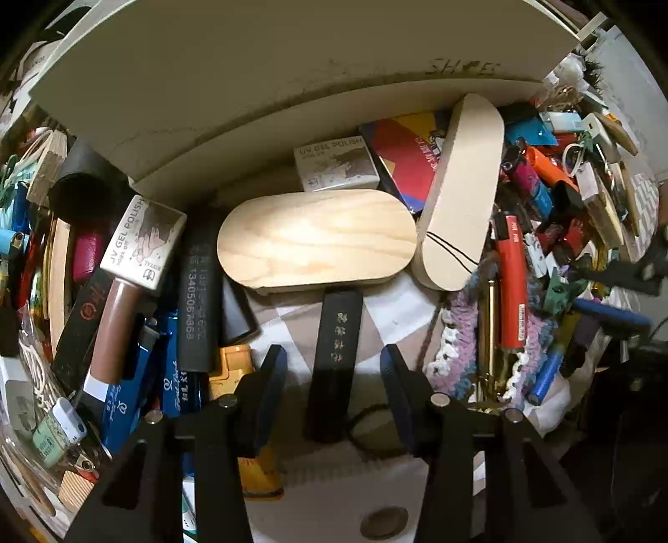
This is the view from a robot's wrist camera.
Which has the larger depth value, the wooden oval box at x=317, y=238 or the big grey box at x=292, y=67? wooden oval box
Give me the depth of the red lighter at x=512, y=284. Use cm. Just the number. 9.9
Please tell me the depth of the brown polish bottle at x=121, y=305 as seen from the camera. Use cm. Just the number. 8.1
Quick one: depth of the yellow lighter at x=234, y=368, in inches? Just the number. 4.0
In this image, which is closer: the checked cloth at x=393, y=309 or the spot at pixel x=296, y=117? spot at pixel x=296, y=117
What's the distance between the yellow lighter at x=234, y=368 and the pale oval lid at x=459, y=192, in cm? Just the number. 13.2
